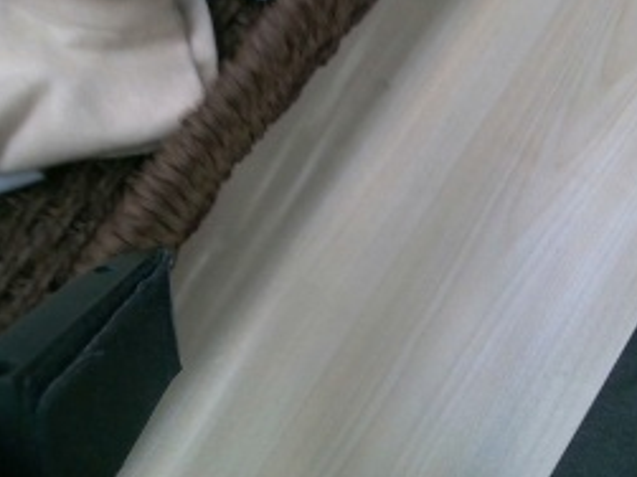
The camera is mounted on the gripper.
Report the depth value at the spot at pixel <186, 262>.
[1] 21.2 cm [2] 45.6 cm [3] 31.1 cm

[1] 21.2 cm

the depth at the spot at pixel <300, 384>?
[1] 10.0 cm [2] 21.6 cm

[2] 21.6 cm

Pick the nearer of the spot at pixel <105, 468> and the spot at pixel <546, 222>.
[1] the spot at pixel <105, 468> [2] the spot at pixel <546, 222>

[1] the spot at pixel <105, 468>

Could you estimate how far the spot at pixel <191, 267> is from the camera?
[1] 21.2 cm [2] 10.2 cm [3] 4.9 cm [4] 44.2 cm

[1] 21.2 cm

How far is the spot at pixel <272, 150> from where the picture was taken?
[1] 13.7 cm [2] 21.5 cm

[2] 21.5 cm

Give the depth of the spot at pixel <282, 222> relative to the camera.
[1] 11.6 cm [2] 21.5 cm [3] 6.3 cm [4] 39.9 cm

[2] 21.5 cm

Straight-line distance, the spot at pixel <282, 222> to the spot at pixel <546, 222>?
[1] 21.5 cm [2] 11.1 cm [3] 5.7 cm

[2] 11.1 cm

